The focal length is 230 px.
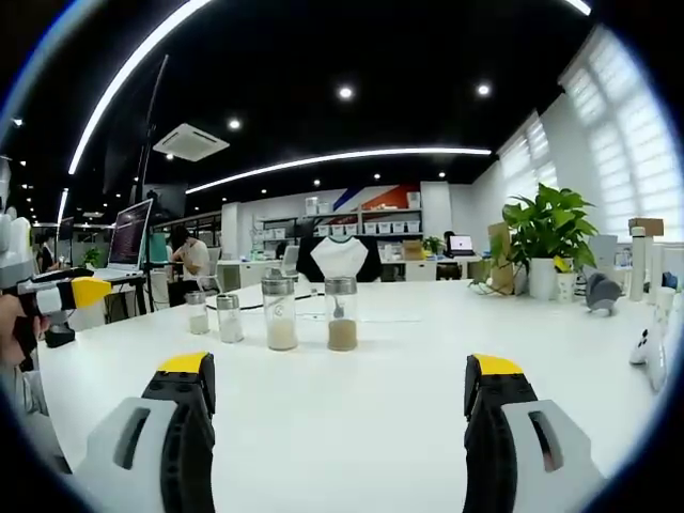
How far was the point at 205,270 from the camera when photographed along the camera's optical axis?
7.137ft

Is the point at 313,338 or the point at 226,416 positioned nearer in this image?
the point at 226,416

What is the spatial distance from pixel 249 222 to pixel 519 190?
6.45 m

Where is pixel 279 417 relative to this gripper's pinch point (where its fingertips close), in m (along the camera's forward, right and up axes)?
(0.052, -0.073, -0.108)

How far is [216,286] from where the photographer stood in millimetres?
2289

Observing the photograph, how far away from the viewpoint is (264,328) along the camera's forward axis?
456mm

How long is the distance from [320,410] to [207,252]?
2516mm

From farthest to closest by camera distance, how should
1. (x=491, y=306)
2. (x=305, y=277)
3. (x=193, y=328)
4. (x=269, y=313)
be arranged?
(x=305, y=277) → (x=491, y=306) → (x=193, y=328) → (x=269, y=313)

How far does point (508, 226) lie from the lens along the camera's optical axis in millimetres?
600

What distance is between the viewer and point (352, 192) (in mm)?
5517

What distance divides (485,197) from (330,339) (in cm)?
502.3

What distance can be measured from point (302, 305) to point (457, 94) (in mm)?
3137

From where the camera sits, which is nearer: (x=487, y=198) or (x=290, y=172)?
(x=487, y=198)

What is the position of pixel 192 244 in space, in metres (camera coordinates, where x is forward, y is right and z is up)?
(2.047, -1.580, 0.124)

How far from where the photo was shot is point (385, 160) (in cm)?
447.9

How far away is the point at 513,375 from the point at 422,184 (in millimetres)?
5472

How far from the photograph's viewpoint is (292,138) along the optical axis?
342.3 centimetres

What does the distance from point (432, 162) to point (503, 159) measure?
1.69 m

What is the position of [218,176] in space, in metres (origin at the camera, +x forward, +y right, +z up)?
(4.520, -2.861, 1.856)

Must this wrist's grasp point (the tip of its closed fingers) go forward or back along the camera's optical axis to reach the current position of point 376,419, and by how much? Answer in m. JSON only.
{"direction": "forward", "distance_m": 0.049}

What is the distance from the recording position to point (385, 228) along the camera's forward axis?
499.6 centimetres

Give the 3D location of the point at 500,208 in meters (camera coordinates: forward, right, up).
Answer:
(3.391, 3.010, 0.880)

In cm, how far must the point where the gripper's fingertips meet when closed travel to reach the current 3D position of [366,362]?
20.6

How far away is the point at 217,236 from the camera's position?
5.67 m

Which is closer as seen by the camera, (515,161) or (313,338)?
(313,338)

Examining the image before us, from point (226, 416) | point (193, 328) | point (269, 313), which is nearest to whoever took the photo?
point (226, 416)

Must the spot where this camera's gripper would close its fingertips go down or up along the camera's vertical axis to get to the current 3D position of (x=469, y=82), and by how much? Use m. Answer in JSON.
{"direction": "up", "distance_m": 2.161}
